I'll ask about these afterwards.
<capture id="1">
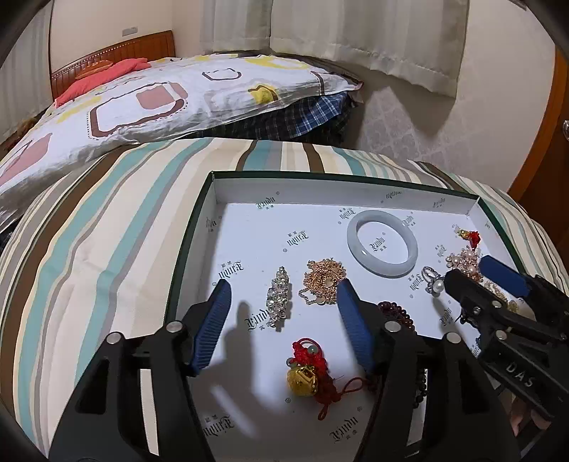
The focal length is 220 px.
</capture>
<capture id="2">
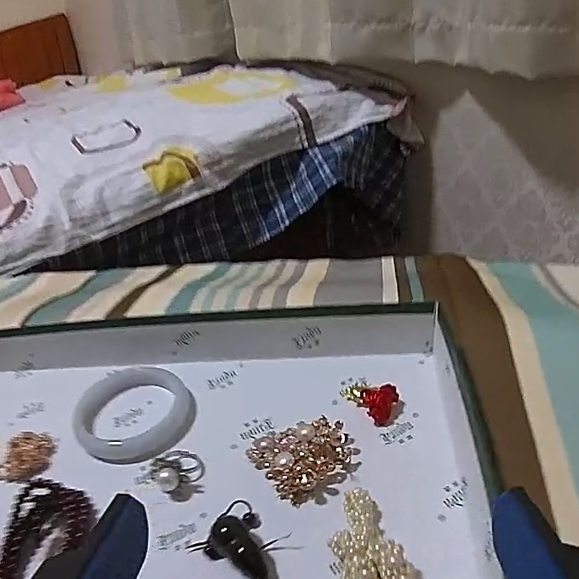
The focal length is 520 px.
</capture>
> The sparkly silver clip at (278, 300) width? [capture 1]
1.6 cm.
